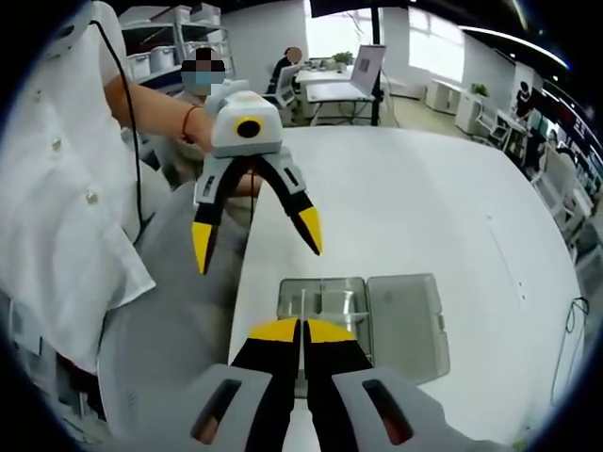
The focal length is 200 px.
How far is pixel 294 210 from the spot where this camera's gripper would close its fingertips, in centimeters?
11.4

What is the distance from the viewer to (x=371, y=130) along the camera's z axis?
640 millimetres

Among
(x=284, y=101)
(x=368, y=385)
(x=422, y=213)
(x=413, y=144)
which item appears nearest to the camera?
(x=368, y=385)

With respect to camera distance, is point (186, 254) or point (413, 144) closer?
point (186, 254)

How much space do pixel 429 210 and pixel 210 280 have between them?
45.5 centimetres

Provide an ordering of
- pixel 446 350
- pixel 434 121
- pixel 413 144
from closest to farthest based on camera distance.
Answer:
pixel 446 350
pixel 413 144
pixel 434 121

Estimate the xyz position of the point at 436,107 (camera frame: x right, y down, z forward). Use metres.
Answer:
(2.896, -2.647, 2.958)

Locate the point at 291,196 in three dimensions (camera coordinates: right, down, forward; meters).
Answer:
(-0.011, -0.036, 0.206)

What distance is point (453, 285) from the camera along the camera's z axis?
0.267m

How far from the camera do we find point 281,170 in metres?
0.214

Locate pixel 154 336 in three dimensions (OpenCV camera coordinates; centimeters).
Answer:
(-19.3, 13.8, 17.8)

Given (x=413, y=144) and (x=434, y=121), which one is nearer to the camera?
(x=413, y=144)

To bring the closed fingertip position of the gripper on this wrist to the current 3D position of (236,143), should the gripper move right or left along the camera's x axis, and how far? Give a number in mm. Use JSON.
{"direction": "left", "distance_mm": 71}

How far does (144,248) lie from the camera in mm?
205

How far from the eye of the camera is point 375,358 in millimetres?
200

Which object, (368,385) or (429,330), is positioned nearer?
(368,385)

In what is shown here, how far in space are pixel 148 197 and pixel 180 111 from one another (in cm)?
13.5

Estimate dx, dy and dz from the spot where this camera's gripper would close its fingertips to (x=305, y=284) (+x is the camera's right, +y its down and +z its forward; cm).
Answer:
(0.1, 1.3, 14.1)

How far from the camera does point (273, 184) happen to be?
0.224 metres

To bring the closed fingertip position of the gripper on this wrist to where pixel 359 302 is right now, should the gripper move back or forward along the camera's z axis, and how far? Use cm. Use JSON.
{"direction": "forward", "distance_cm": 13.8}

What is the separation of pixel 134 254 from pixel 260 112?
0.209 metres

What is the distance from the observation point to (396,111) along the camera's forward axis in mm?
2780

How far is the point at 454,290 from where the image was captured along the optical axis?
260 millimetres

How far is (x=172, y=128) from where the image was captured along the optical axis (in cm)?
22.5

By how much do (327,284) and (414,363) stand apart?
0.556 ft

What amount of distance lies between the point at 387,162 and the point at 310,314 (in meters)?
0.447

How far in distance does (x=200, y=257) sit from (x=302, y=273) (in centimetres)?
18.6
